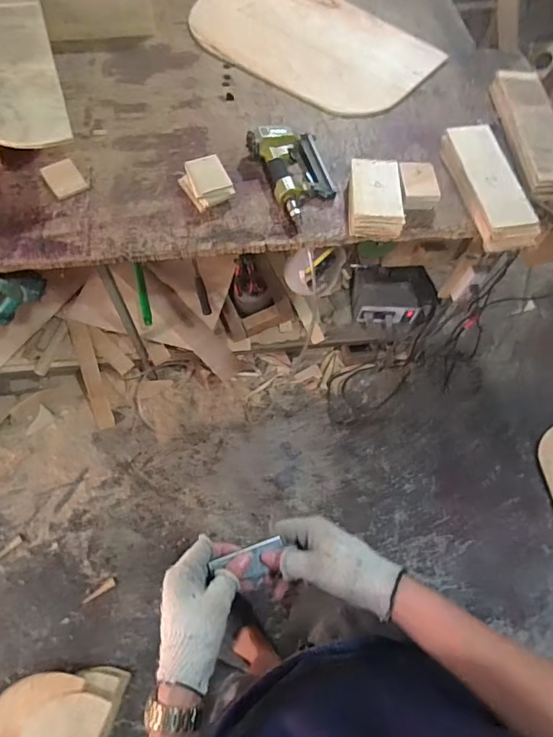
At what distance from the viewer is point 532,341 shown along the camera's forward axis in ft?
5.826

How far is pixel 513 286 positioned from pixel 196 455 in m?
1.260

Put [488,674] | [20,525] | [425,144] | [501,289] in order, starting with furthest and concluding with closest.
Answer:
[501,289], [20,525], [425,144], [488,674]

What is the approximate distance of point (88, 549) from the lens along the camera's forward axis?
1323 millimetres

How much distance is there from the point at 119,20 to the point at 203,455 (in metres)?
1.203

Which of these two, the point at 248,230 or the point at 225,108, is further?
the point at 225,108

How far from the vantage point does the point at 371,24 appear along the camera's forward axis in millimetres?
1265

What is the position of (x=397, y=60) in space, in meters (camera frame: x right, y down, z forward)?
(0.313, -0.802, 1.228)

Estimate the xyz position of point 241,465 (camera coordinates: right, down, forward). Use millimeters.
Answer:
(-112, 309, 1468)

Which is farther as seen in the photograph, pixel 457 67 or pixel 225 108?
pixel 457 67

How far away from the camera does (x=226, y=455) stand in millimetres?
1474

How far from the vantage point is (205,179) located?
95.2 centimetres

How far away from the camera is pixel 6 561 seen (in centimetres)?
129.7

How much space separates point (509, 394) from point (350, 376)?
1.819ft

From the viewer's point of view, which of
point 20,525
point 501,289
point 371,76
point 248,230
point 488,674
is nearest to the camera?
point 488,674

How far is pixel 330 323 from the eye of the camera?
1522 mm

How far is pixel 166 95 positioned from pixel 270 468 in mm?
1060

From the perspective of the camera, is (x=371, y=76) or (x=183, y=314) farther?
(x=183, y=314)

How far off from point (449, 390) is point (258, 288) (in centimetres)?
71.1

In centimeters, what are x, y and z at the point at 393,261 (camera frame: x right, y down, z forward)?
(29.1, -26.9, 117.9)

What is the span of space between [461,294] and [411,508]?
0.651m

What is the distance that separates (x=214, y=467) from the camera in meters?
1.461

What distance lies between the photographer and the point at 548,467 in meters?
1.438
